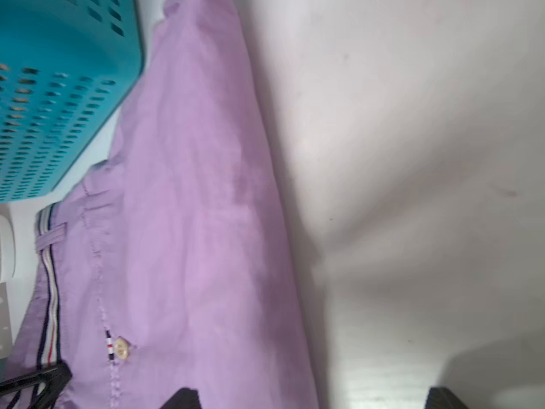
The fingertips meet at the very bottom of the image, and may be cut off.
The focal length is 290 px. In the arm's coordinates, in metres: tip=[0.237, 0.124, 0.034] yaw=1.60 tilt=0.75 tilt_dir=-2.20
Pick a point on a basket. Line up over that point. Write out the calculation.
Basket: pixel (19, 68)
Spot straight below the gripper: (354, 366)
Offset right in the picture: about -0.166 m
Offset up in the picture: about 0.133 m
Picture right, in the arm's axes = (cos(yaw), sin(yaw)) = (cos(1.60), sin(1.60)) = (-0.029, 1.000)
Picture up, in the arm's axes = (-sin(yaw), cos(yaw)) = (-1.000, -0.029)
Move = offset right * picture right + offset up * picture up = -0.166 * (-0.029, 1.000) + 0.133 * (-1.000, -0.029) = (-0.128, -0.170) m
Goal = tip + move = (0.237, 0.124) + (-0.128, -0.170) = (0.109, -0.046) m
Distance to move = sqrt((-0.128)^2 + (-0.170)^2) = 0.213 m
Lined up before moving (within 0.02 m)? 0.213 >= 0.02, so no
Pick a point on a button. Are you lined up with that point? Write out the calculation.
Button: pixel (122, 345)
Spot straight below the gripper: (354, 366)
Offset right in the picture: about -0.168 m
Offset up in the picture: about -0.025 m (measured parallel to the ground, though from here the point appears above the landing spot)
Picture right, in the arm's axes = (cos(yaw), sin(yaw)) = (cos(1.60), sin(1.60)) = (-0.029, 1.000)
Picture up, in the arm's axes = (-sin(yaw), cos(yaw)) = (-1.000, -0.029)
Move = offset right * picture right + offset up * picture up = -0.168 * (-0.029, 1.000) + (-0.025) * (-1.000, -0.029) = (0.030, -0.167) m
Goal = tip + move = (0.237, 0.124) + (0.030, -0.167) = (0.267, -0.043) m
Distance to move = sqrt(0.030^2 + (-0.167)^2) = 0.170 m
Lined up (within 0.02 m)? 0.170 >= 0.02, so no
